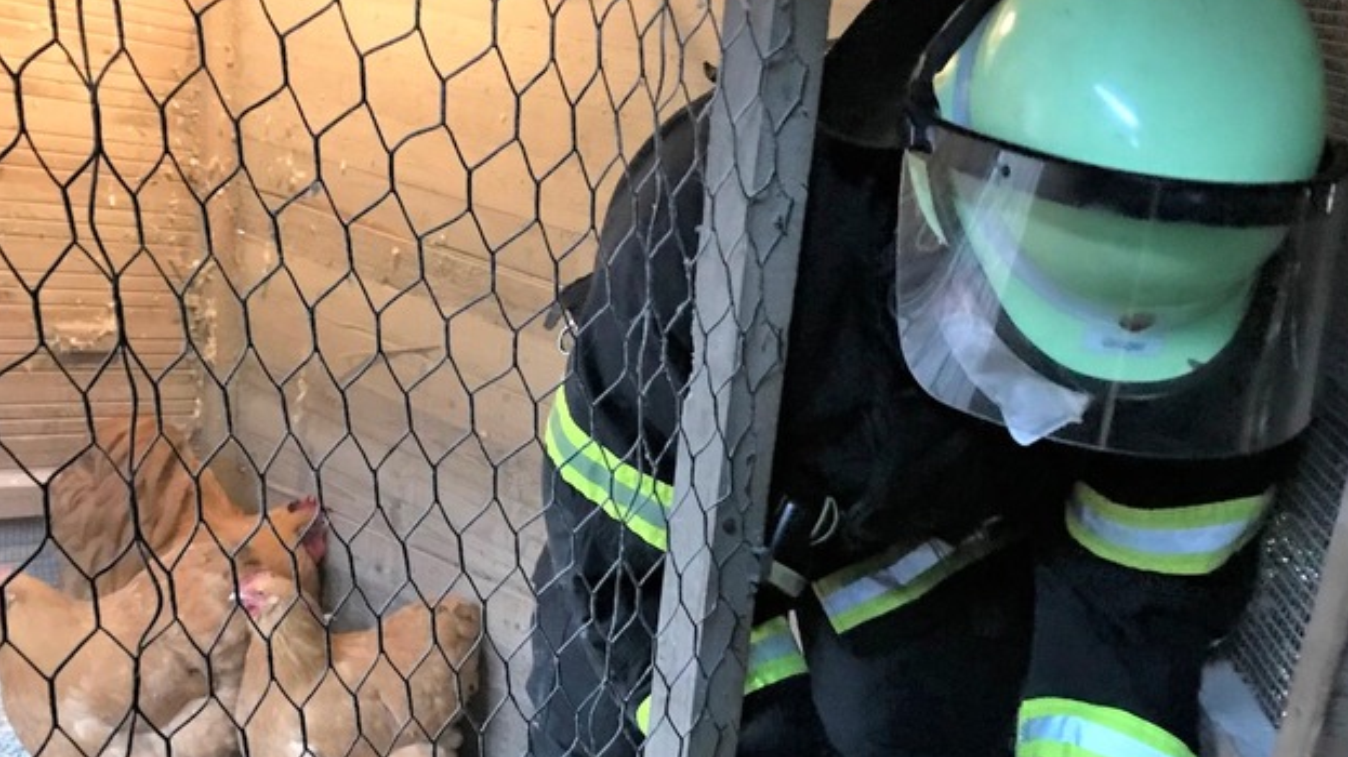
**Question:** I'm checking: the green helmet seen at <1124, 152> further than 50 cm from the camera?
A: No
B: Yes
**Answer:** B

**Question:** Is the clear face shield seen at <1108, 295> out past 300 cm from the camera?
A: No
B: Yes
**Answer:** A

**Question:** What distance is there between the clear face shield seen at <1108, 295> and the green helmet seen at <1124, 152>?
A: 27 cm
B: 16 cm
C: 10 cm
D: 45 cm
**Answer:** C

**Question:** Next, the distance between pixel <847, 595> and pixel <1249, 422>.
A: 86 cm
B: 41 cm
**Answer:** B

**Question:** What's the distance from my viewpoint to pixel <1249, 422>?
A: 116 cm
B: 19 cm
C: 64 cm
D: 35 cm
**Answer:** A

